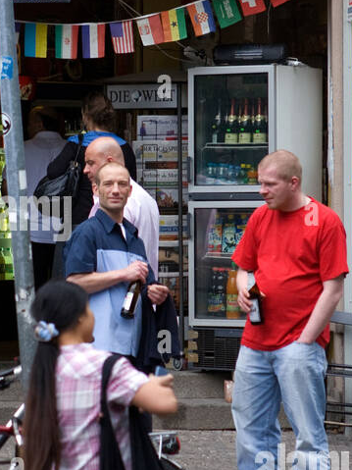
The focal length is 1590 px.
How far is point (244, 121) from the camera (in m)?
12.555
